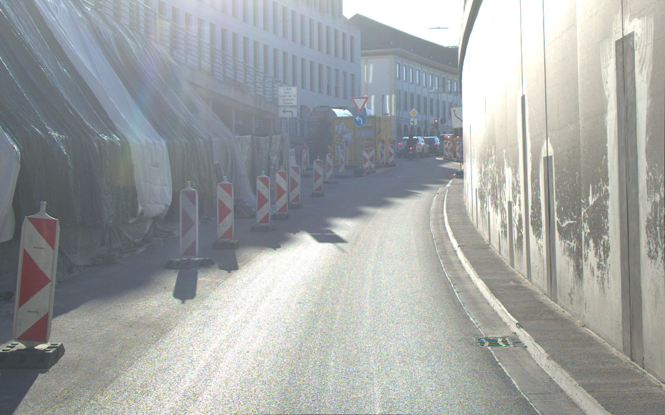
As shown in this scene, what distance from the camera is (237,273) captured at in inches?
680

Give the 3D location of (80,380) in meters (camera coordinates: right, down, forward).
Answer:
(-1.90, 1.34, 9.04)

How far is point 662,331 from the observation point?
832 centimetres

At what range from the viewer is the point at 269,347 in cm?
1064

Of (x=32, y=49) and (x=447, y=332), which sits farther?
(x=32, y=49)

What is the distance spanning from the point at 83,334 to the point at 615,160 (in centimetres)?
524

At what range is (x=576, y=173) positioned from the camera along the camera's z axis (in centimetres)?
1172

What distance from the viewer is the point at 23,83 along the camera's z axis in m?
15.8

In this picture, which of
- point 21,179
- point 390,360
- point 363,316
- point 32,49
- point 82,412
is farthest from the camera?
point 32,49

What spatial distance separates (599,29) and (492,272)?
21.6 feet

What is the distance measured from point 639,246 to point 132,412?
3951 mm

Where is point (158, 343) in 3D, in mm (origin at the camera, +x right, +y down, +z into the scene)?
(-1574, 1277, 10885)

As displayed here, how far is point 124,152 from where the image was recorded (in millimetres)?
19329

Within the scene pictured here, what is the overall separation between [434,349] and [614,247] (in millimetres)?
1833

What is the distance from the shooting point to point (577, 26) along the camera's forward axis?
11404 mm

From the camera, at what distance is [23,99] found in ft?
50.8

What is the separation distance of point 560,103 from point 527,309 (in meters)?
2.20

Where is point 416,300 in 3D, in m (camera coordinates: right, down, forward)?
(1.04, 1.16, 14.24)

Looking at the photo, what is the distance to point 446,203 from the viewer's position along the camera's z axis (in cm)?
3484

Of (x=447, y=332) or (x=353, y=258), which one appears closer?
(x=447, y=332)

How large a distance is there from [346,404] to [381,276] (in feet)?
29.3

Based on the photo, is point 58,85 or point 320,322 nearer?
point 320,322

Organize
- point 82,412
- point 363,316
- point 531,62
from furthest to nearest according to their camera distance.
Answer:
point 531,62, point 363,316, point 82,412
